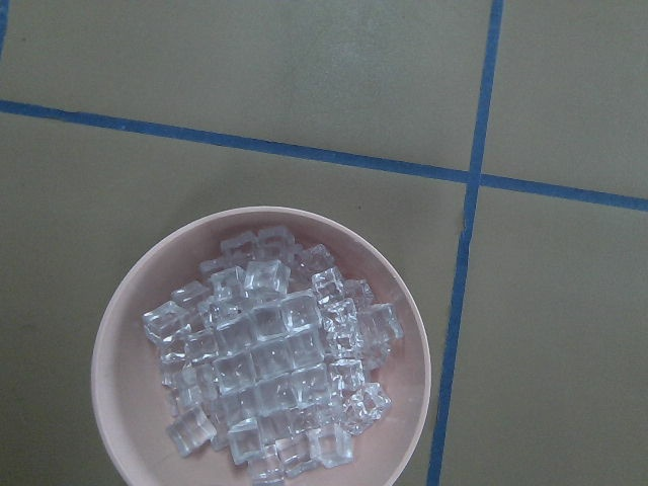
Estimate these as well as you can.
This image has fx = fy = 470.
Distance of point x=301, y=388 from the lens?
32.1 centimetres.
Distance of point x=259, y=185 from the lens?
38.4 centimetres.
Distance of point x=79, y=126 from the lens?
38.2 centimetres.
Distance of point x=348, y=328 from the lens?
32.6 centimetres.
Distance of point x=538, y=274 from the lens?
38.7 centimetres.
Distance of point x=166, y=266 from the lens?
30.5 centimetres.
